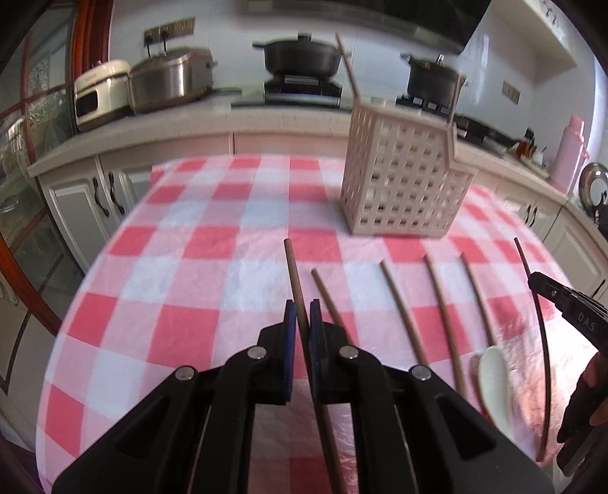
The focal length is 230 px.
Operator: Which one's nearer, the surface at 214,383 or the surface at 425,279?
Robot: surface at 214,383
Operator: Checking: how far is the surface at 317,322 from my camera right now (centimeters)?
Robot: 9.8
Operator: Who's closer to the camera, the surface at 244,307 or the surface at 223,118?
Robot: surface at 244,307
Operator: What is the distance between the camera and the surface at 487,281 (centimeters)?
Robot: 23.0
